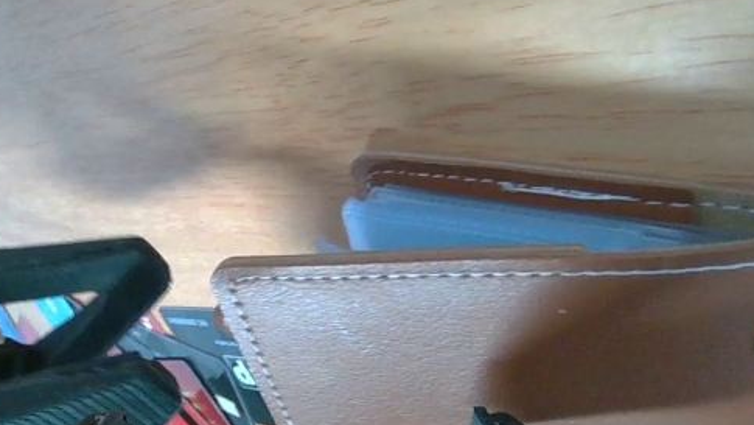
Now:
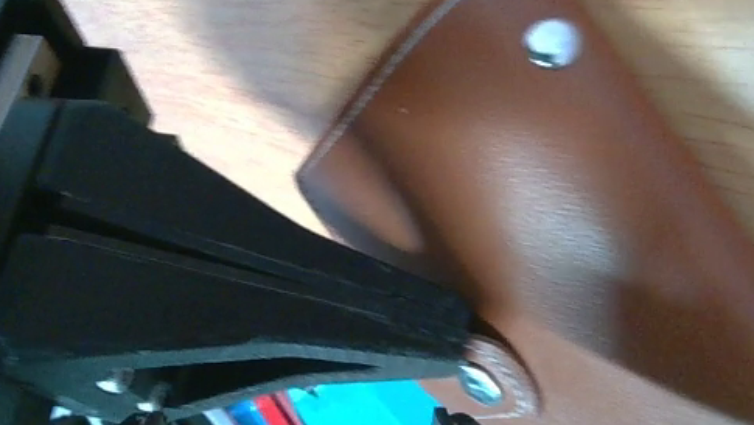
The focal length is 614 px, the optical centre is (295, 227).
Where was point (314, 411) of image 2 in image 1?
out of view
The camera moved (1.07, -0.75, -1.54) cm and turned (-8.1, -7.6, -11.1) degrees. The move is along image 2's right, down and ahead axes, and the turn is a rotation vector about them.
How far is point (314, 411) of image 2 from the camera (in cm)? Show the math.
In image 1: out of view, so can't triangulate
Depth by eye ≈ 25.9 cm
